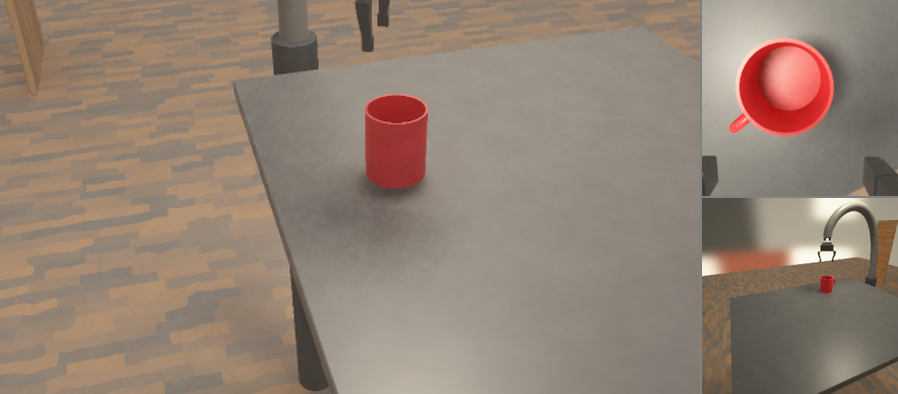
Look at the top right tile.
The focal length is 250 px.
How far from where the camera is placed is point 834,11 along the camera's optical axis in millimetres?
313

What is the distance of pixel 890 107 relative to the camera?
13.12 inches

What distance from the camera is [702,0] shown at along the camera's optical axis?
31.0 cm

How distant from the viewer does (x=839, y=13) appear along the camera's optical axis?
0.314 m

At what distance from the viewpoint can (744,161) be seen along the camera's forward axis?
1.131ft

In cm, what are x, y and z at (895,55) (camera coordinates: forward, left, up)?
(32.2, -12.1, 5.4)

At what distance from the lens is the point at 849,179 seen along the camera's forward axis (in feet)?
1.148

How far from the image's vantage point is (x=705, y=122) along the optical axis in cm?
33.5

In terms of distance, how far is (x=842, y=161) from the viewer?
345mm

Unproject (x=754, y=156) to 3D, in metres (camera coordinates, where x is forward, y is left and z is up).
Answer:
(0.343, 0.063, -0.081)

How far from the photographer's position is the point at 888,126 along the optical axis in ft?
1.107
